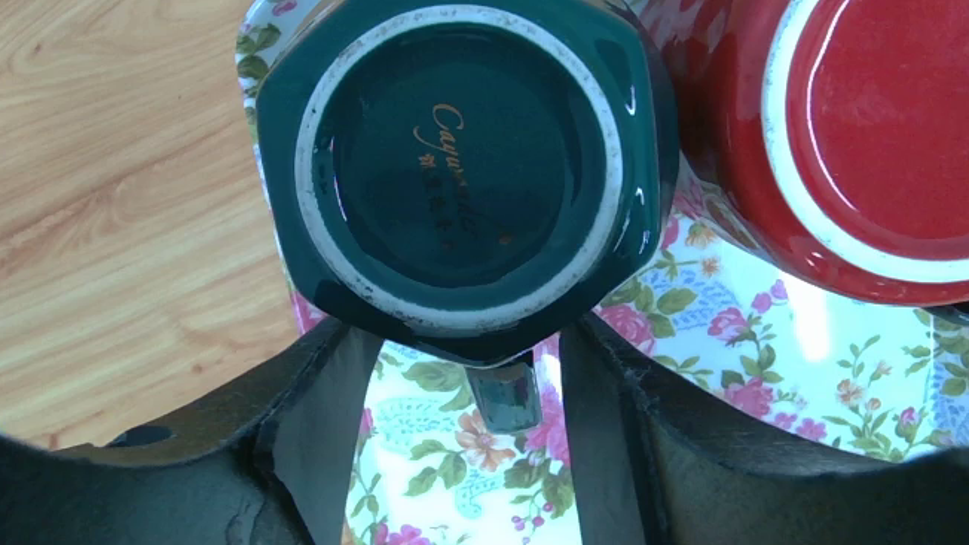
forward reach from the fingertips to the red mug at (x=871, y=30)	1.2 cm
gripper lateral delta to the red mug at (x=871, y=30)	right 6.8 cm
claw tip to the dark green mug at (x=468, y=112) distance	6.0 cm
